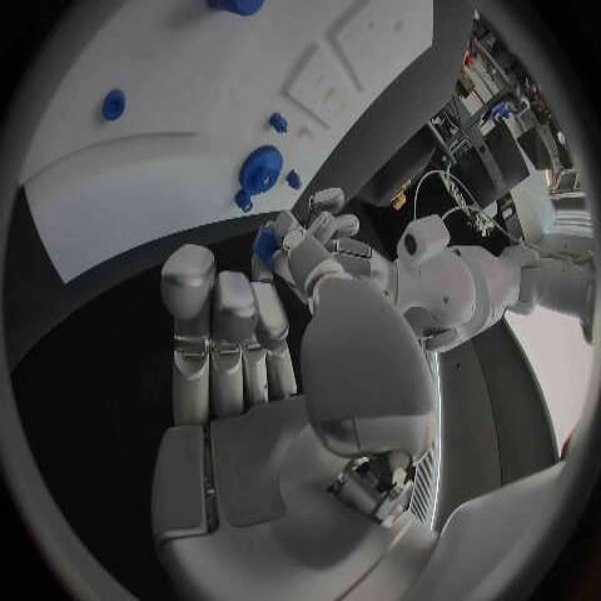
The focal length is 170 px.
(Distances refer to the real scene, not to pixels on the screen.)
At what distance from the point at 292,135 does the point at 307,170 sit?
9.6cm

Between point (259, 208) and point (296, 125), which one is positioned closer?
point (296, 125)

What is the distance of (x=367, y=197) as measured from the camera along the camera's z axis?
1105mm

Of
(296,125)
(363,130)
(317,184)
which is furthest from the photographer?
(317,184)

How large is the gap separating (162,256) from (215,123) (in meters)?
0.160

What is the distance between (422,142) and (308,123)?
125.1 cm

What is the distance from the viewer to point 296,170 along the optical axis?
0.248 metres

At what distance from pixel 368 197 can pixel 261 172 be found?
4.000 feet

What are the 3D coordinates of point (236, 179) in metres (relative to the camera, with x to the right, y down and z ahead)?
(-0.073, -0.120, 0.181)

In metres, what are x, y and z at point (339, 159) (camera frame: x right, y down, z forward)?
(0.096, -0.244, 0.308)

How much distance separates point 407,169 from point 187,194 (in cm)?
140.7

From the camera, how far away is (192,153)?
0.371 ft

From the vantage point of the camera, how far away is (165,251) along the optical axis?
0.617 ft

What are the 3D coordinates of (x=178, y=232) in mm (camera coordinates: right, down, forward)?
(-150, -71, 180)

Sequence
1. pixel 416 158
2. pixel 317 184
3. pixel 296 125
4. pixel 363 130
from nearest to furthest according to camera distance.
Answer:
pixel 296 125, pixel 363 130, pixel 317 184, pixel 416 158

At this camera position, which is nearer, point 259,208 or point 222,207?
point 222,207

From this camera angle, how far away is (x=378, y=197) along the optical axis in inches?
44.81

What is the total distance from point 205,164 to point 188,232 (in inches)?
3.57

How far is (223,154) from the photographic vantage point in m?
0.139

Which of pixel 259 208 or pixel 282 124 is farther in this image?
pixel 259 208

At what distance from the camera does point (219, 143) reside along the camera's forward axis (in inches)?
4.93

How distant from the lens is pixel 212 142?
118 millimetres

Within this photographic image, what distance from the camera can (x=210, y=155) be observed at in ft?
0.426
